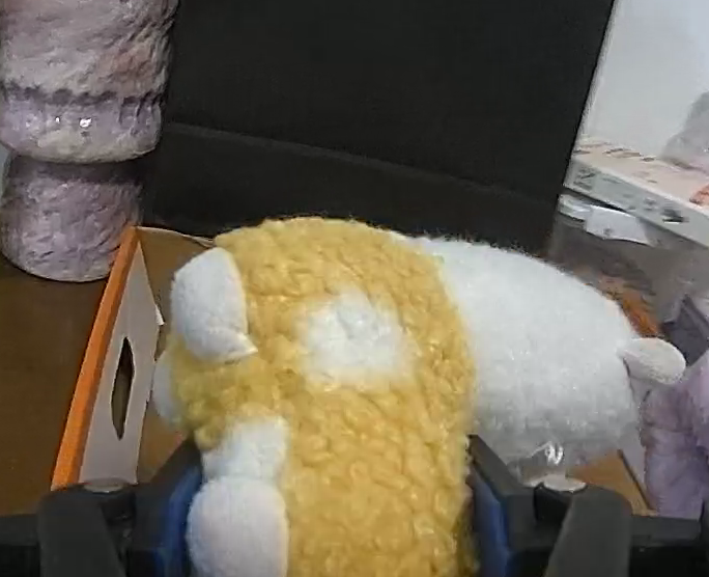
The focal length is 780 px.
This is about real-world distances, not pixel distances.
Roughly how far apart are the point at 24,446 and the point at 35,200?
0.628ft

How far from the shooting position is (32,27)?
16.66 inches

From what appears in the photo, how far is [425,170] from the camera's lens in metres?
0.483

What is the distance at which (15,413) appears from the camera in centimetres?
39.2

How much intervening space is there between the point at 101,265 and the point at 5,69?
15.4 centimetres

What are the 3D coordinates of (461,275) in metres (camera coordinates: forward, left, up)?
(0.161, -0.022, 0.003)

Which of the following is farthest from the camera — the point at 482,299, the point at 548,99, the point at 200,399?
the point at 548,99

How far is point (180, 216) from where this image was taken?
495mm

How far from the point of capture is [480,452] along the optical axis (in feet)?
0.439

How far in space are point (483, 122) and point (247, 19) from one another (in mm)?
158

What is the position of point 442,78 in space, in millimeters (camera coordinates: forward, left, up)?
(457, -53, 127)

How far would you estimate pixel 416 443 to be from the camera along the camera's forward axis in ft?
0.410

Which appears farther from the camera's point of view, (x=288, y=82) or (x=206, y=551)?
(x=288, y=82)

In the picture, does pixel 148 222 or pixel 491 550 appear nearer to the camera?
pixel 491 550

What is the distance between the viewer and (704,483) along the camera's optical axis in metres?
0.177

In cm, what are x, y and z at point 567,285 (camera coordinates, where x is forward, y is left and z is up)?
(17.5, -4.9, 0.0)

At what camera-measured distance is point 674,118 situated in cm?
58.6

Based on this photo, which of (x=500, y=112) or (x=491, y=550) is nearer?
(x=491, y=550)

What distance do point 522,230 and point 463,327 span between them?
0.362 m

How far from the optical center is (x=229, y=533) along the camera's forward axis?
110mm

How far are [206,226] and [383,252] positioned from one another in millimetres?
369

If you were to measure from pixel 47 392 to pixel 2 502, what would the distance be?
0.091 meters

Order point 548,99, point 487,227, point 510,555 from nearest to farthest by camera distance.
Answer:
point 510,555 < point 548,99 < point 487,227
